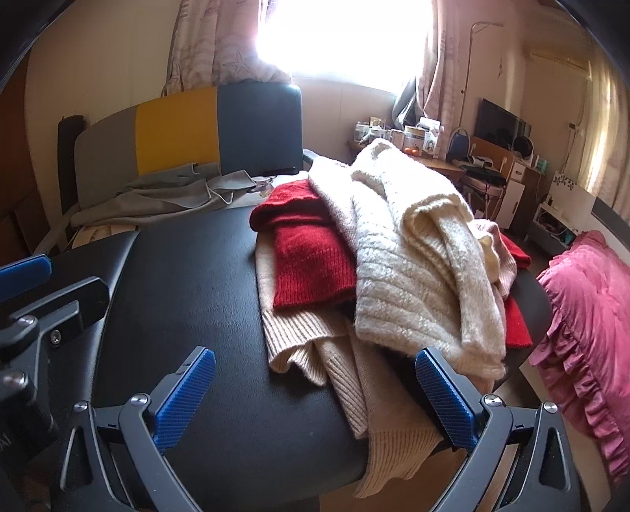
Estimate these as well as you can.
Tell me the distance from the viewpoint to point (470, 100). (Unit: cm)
Roughly 137 cm.
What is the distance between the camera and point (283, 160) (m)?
Roughly 1.01 m.
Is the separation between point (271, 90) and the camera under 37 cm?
No.
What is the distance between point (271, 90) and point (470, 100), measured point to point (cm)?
Roughly 179 cm.
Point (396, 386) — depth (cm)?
Roughly 21 cm.
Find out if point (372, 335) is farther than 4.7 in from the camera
Yes.
